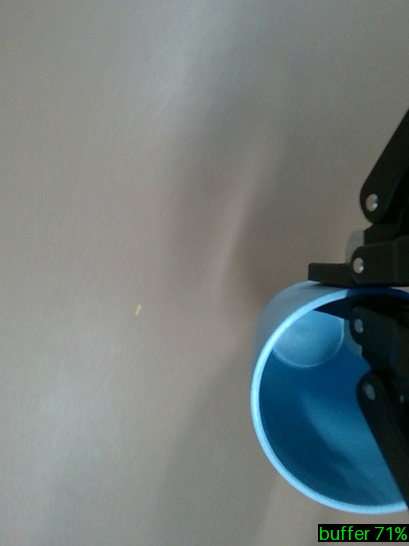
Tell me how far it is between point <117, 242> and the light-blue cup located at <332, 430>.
178mm.

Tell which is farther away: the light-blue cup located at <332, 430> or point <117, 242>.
Point <117, 242>.

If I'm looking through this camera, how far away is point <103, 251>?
265mm.

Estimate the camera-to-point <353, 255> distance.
122mm.

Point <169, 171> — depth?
272mm.

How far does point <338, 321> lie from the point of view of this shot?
238mm.

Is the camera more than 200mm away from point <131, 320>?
Yes.

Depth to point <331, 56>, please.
294mm.

